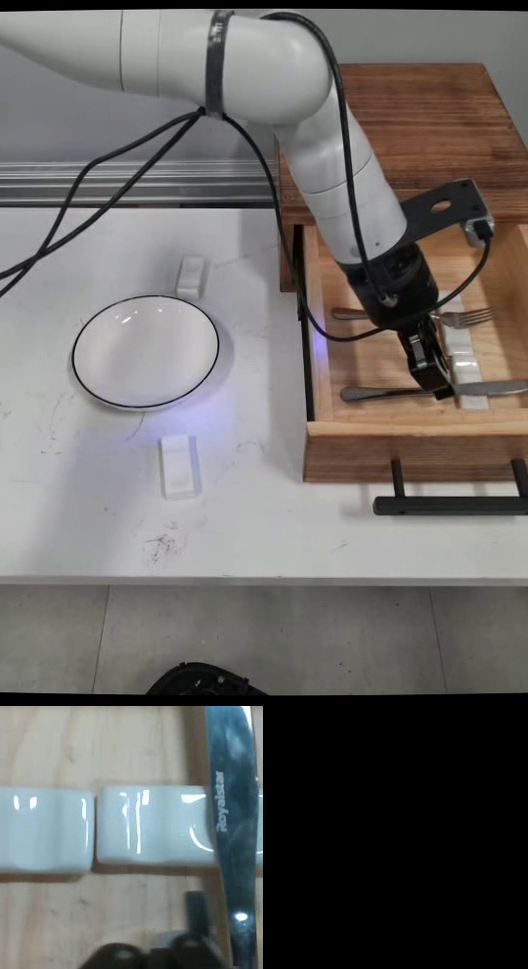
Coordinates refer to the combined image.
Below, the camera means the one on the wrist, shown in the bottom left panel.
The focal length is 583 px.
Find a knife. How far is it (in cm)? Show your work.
Pixel: (226, 759)
Edges: (210, 812), (258, 810)
Size in pixels = √((258 - 210)² + (812 - 810)²) = 48 px
Real size ≈ 2.1 cm
Depth = focal length · real size / size in pixels = 583 · 2.1 / 48 = 25.5 cm
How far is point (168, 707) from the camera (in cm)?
26.4
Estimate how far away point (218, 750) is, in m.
0.248
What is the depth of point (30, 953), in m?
0.227
